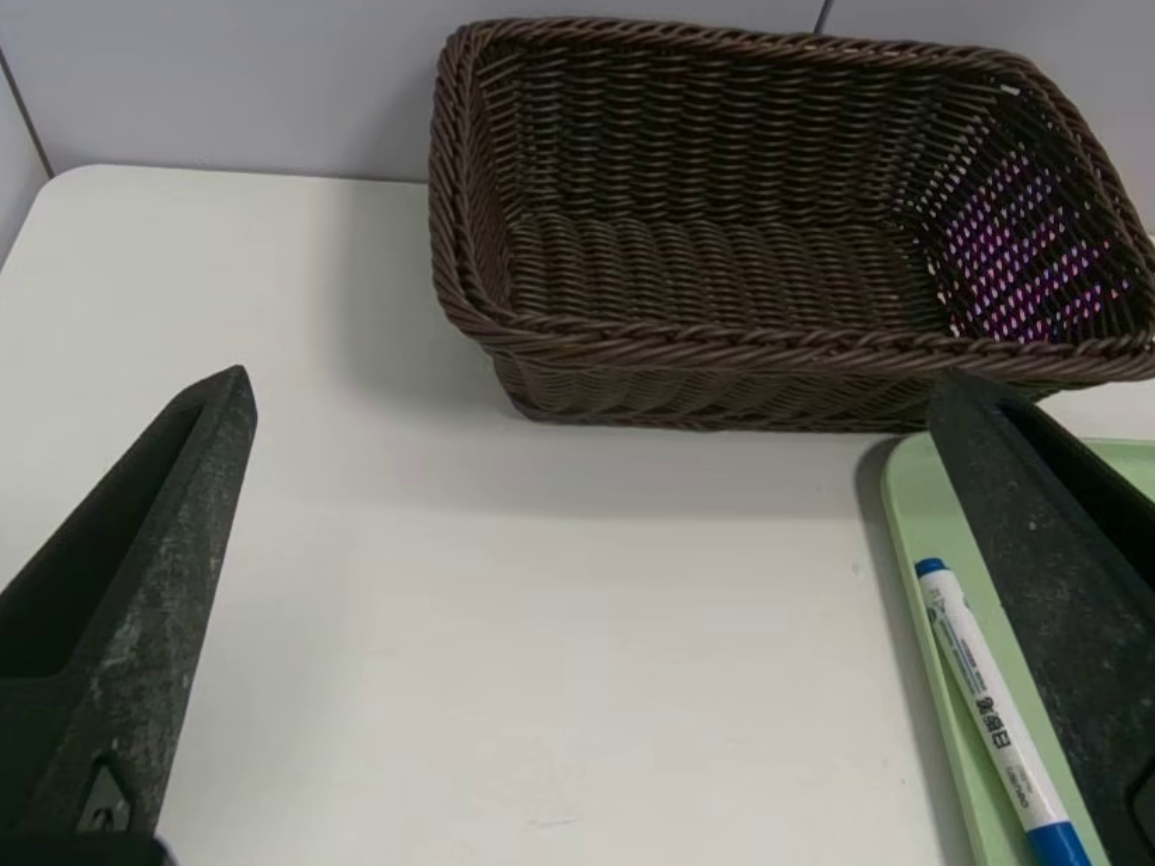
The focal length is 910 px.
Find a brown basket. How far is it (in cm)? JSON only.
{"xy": [765, 221], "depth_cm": 50.0}
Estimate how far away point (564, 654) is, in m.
0.36
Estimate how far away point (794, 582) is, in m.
0.38
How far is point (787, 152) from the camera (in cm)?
47.2
